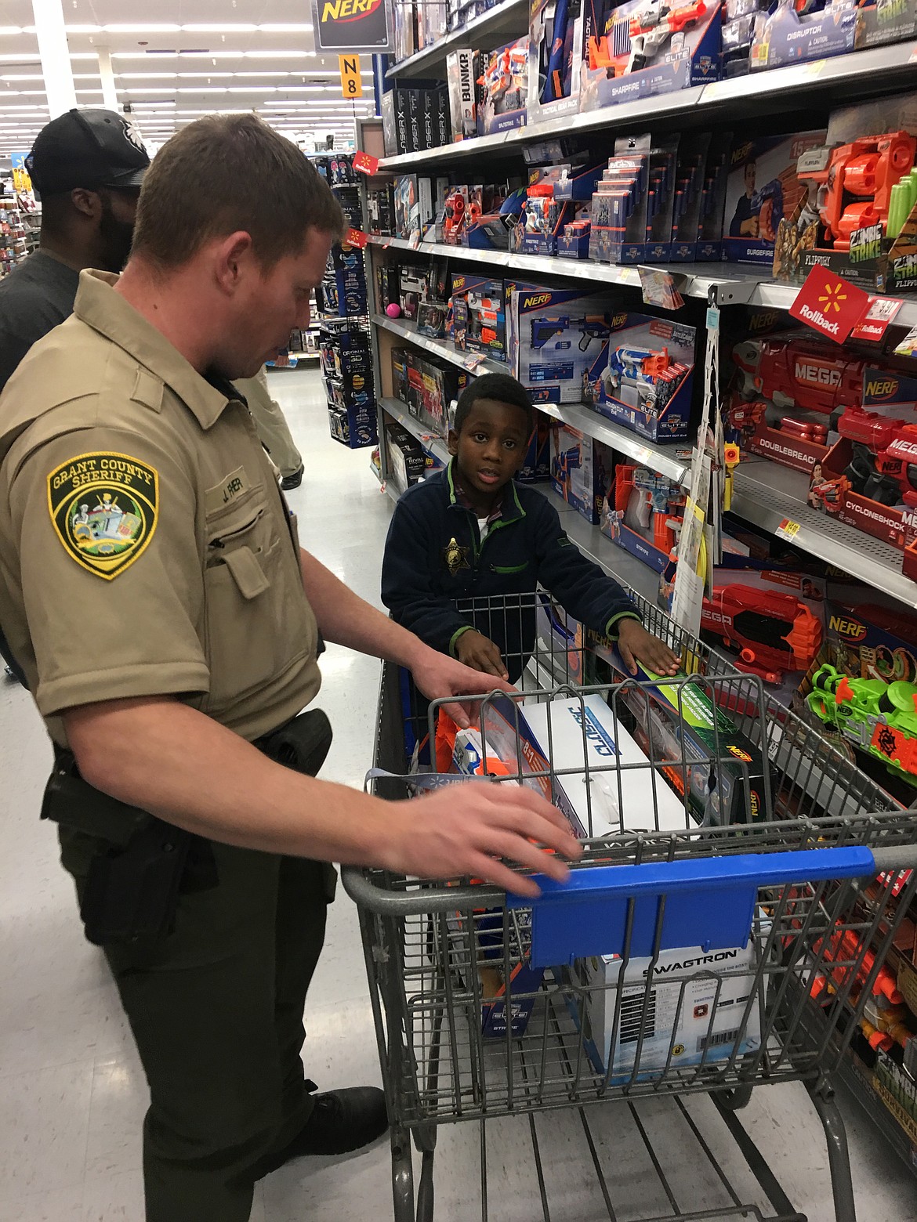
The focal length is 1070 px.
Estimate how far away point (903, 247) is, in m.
1.336
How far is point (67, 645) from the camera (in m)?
0.909
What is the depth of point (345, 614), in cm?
149.2
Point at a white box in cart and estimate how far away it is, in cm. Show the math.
Position in the image: (665, 1007)
Opposite edges: (578, 1019), (755, 1002)
Apparent size = sqrt((755 - 578)^2 + (1019 - 1002)^2) = 178 px
Physical size: about 19.1 cm
Distance = focal length * physical size / apparent size = 1070 * 19.1 / 178 = 114.8 cm
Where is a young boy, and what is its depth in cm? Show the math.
Position in the image: (497, 550)
Opposite edges: (460, 396), (633, 672)
Apparent size = sqrt((633 - 460)^2 + (672 - 396)^2) = 326 px
Physical size: about 58.2 cm
Distance = focal length * physical size / apparent size = 1070 * 58.2 / 326 = 191.0 cm
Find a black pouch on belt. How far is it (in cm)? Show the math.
Position in the image: (125, 859)
Opposite edges: (56, 746), (172, 930)
Apparent size = sqrt((172 - 56)^2 + (930 - 746)^2) = 218 px
Physical size: about 22.6 cm
Distance = focal length * physical size / apparent size = 1070 * 22.6 / 218 = 110.9 cm
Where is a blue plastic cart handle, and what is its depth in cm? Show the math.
Position in the image: (686, 896)
Opposite edges: (532, 929), (873, 863)
Apparent size = sqrt((873 - 532)^2 + (929 - 863)^2) = 347 px
Physical size: about 30.9 cm
Distance = focal length * physical size / apparent size = 1070 * 30.9 / 347 = 95.3 cm
